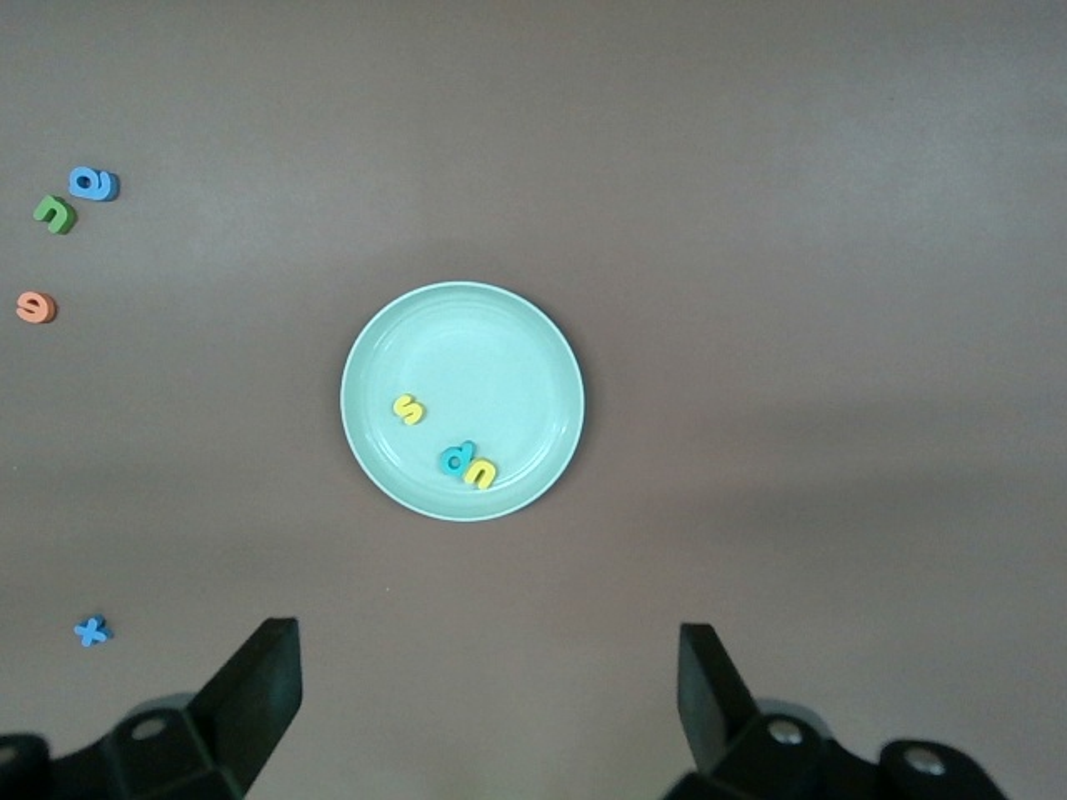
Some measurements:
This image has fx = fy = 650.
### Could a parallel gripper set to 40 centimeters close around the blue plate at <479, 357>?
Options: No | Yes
Yes

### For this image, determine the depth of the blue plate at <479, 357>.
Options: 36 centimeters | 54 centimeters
54 centimeters

